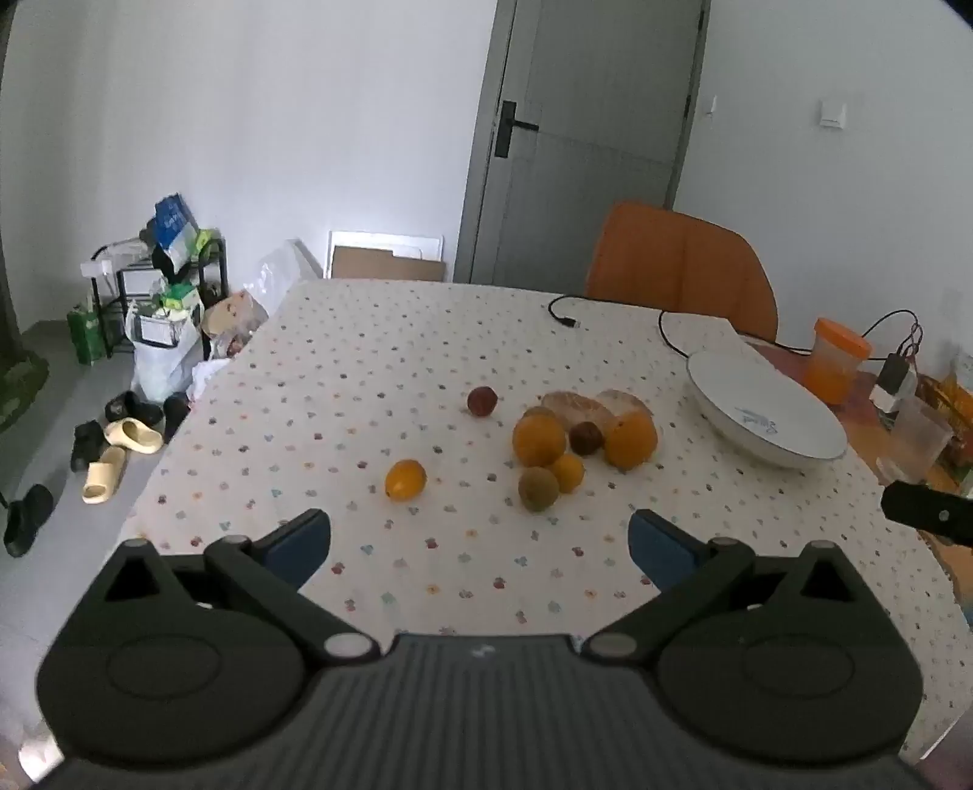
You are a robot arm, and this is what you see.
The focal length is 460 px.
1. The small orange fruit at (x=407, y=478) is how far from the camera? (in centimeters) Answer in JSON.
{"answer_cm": 26.9}
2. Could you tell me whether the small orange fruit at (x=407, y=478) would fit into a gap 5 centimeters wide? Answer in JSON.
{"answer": true}
